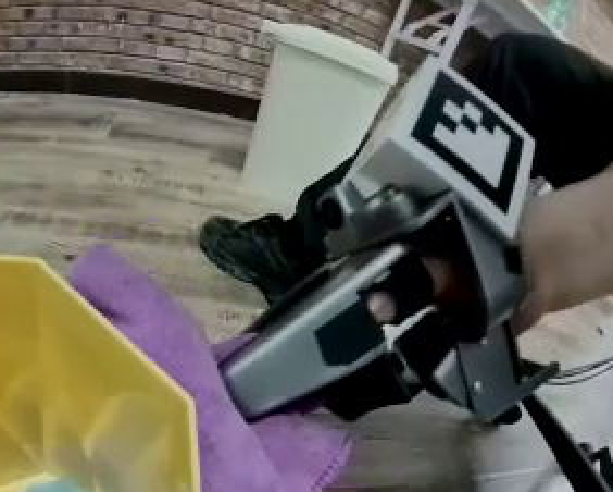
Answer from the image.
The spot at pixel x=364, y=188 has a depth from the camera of 18.8 centimetres.
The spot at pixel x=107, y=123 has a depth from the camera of 97.6 centimetres.
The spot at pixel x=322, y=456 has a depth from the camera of 13.2 centimetres.
